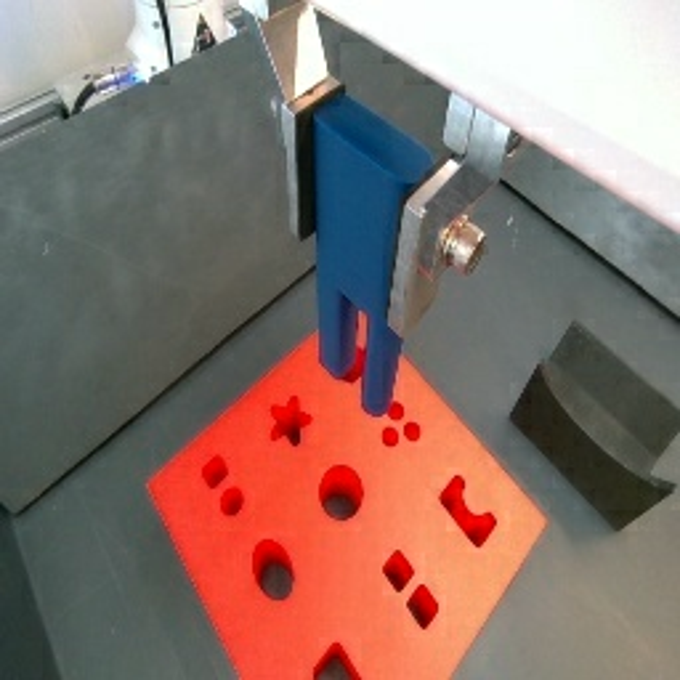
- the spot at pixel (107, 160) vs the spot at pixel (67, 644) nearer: The spot at pixel (67, 644)
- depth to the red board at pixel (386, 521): 324mm
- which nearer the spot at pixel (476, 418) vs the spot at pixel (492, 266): The spot at pixel (476, 418)
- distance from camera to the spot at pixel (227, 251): 449mm
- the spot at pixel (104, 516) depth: 370mm
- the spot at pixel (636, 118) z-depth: 61mm
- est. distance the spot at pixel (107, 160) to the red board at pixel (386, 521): 346mm
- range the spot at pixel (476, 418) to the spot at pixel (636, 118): 385mm
